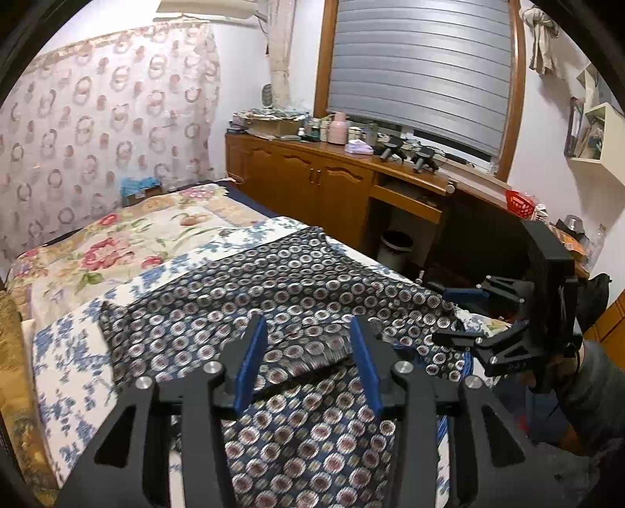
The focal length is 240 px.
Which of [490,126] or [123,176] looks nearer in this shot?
[490,126]

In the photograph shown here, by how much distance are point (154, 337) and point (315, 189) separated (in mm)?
1426

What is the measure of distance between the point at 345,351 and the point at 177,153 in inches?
82.34

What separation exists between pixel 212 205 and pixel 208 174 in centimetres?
103.1

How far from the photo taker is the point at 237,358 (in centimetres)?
8.3

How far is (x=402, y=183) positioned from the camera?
1261 mm

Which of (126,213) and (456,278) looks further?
(126,213)

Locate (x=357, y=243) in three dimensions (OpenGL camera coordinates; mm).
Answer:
(293, 100, -1477)

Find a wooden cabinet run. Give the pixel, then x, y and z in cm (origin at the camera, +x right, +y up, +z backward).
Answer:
[312,184], at (1.5, 49.3, -152.1)

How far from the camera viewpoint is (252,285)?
1.008 feet

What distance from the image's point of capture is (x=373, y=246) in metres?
1.618

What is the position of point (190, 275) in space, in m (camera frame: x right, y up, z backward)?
(-0.162, -0.021, -0.295)

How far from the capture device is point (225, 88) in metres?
1.688

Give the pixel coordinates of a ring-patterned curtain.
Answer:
[101,129]

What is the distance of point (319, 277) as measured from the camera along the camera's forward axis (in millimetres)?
325

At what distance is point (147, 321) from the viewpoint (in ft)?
0.794

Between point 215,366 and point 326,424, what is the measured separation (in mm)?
156

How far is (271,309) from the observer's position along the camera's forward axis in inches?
11.42

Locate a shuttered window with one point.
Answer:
[422, 67]
